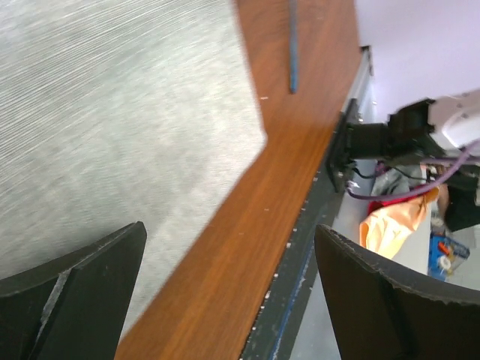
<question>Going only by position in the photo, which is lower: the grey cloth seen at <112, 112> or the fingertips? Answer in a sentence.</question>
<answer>The fingertips are lower in the photo.</answer>
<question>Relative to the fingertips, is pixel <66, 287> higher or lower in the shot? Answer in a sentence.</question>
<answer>In the shot, pixel <66, 287> appears lower than the fingertips.</answer>
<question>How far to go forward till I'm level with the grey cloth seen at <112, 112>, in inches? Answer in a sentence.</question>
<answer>Along the tool axis, the grey cloth seen at <112, 112> sits beyond the tool tip by 1.8 inches.</answer>
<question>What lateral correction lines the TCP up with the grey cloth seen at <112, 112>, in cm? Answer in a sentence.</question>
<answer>The left/right gap between the gripper fingers and the grey cloth seen at <112, 112> measures 5.9 centimetres to the left.</answer>
